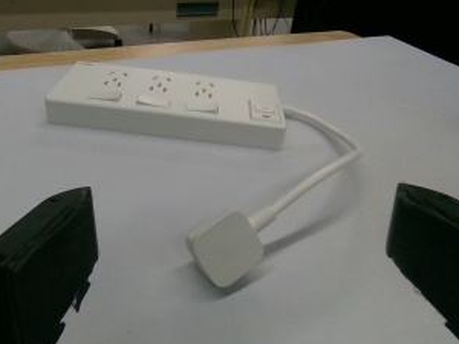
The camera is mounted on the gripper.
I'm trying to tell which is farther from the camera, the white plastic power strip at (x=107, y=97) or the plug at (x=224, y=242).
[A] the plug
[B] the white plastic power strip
B
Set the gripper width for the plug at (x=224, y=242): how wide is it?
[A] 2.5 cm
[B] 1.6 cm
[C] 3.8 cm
C
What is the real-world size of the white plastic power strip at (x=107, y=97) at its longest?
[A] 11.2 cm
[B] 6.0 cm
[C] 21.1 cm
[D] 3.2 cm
C
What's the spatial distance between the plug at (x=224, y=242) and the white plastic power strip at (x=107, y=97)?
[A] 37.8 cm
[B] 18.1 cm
B
